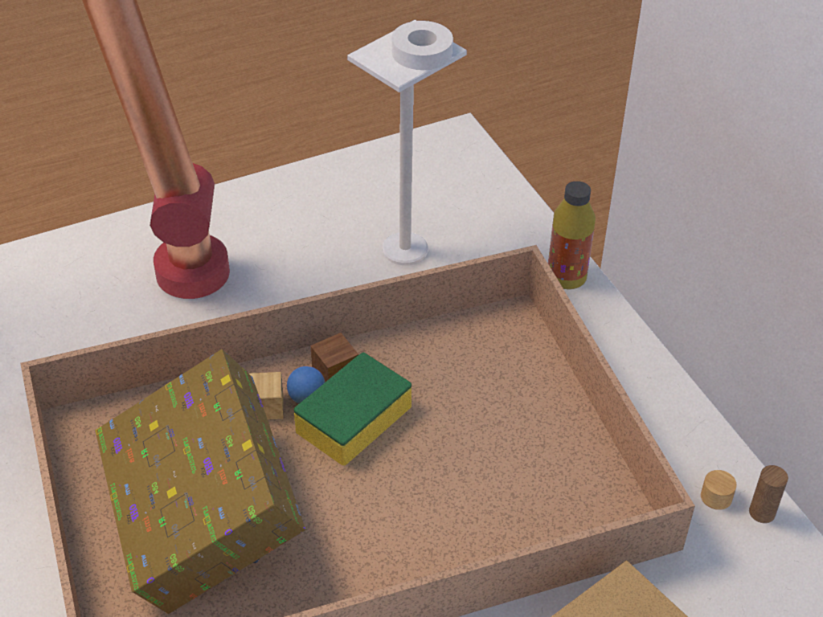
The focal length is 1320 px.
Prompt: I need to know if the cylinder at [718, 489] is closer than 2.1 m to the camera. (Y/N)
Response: Y.

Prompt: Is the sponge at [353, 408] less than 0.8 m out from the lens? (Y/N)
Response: N.

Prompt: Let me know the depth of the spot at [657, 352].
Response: About 1.54 m.

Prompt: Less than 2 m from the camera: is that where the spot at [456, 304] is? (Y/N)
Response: Y.

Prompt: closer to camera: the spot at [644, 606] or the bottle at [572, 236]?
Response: That's the spot at [644, 606].

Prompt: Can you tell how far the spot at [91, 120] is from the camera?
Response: It's roughly 3.36 m from the lens.

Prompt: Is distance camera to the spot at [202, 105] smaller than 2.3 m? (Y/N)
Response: N.

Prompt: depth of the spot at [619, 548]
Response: I'd estimate 1.30 m.

